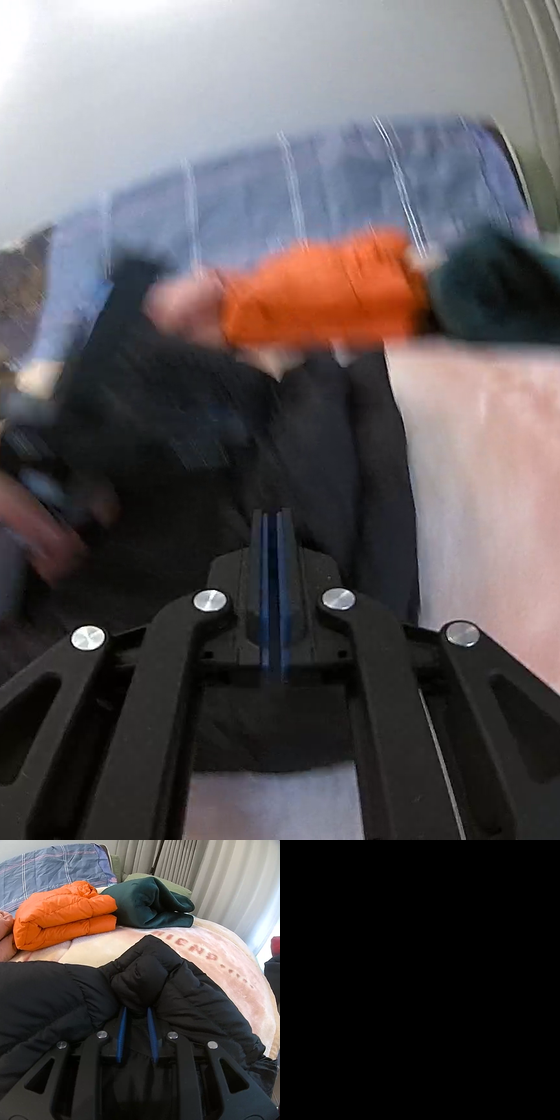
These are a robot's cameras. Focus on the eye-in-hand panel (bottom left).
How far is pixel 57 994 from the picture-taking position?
81 millimetres

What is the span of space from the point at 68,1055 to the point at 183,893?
93.9cm

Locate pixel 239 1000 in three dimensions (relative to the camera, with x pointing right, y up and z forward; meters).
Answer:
(0.178, -0.038, 0.184)

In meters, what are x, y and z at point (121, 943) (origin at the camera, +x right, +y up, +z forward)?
(-0.033, 0.068, 0.238)

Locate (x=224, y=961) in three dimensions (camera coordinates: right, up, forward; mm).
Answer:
(181, 37, 240)

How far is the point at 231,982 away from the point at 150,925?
0.218 meters

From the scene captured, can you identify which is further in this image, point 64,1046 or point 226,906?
point 226,906

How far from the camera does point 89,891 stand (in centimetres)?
23.3

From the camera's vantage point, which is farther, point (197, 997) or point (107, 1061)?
point (197, 997)

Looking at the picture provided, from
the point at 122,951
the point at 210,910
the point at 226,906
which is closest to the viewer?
the point at 122,951

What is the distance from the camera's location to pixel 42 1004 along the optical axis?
7.4 centimetres

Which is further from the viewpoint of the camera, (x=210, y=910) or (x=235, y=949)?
(x=210, y=910)

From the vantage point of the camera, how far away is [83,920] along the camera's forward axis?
21.7cm

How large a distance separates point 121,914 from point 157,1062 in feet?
0.934

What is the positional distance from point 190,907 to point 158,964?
33.7cm

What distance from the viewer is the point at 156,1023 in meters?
0.095

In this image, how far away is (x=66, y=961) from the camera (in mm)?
184

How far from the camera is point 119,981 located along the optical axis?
10.8 cm

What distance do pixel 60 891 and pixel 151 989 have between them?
313 mm

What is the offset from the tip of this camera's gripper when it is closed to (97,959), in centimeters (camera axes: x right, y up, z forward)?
(-6.3, 6.3, 6.7)

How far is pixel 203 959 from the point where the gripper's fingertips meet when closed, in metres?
0.183

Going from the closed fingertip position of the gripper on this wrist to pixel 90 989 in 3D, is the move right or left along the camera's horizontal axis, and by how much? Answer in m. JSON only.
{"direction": "left", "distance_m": 0.035}

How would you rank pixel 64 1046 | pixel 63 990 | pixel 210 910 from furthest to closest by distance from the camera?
pixel 210 910 > pixel 63 990 > pixel 64 1046

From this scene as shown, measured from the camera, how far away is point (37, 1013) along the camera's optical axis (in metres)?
0.071

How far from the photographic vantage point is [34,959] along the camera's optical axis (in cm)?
17.4

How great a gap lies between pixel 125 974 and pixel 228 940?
0.401 m

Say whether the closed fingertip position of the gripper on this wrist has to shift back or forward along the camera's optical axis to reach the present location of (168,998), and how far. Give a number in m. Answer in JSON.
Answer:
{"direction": "back", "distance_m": 0.026}
